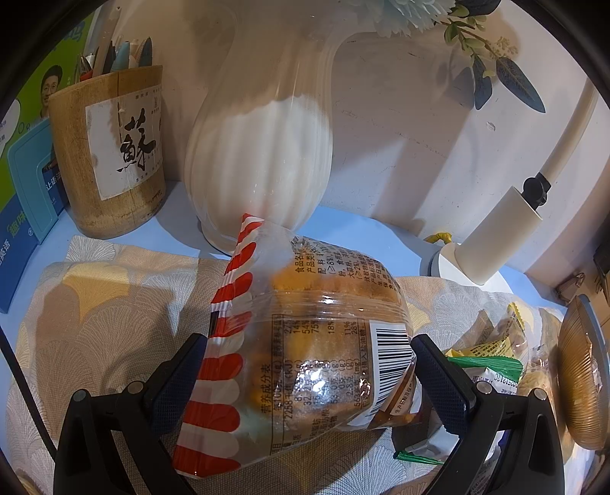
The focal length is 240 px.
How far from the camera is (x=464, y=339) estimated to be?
5.28 inches

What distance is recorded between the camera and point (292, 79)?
0.256 ft

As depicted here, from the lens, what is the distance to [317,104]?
3.60 inches

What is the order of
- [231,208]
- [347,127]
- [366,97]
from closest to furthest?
[231,208]
[366,97]
[347,127]

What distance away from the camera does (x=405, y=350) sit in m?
0.077

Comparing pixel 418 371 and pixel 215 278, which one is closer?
pixel 418 371

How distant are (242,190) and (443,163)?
19.0 centimetres

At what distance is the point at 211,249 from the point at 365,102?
162 mm

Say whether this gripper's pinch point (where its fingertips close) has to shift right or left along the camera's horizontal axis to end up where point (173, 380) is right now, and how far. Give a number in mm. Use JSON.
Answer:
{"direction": "left", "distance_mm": 45}

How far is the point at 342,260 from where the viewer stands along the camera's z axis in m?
0.083

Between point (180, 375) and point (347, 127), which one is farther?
point (347, 127)

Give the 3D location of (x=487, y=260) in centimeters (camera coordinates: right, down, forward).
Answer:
(17.4, -0.7, 17.5)

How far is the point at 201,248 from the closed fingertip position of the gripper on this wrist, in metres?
0.091

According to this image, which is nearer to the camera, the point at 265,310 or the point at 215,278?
the point at 265,310

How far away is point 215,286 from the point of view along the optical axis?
0.418 feet

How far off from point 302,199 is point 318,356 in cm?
8.6

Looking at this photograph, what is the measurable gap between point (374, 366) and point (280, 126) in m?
0.100

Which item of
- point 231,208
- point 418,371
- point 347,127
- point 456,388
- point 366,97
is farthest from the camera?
point 347,127

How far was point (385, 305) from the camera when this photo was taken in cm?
7.9

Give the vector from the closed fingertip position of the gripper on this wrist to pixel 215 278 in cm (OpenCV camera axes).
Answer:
(-5.3, -2.8, 0.2)

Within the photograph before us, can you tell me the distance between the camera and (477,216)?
0.734 feet

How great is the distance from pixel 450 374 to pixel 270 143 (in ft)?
0.381

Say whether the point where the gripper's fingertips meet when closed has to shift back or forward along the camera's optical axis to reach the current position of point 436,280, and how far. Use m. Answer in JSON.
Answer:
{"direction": "forward", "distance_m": 0.040}

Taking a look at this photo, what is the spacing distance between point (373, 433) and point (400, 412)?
3.6 cm

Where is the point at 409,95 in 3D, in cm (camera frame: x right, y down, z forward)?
(8.3, -13.8, 13.5)

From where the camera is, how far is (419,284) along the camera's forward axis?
0.541 feet

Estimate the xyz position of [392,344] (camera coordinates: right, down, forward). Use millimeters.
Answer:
(30, 26, 74)
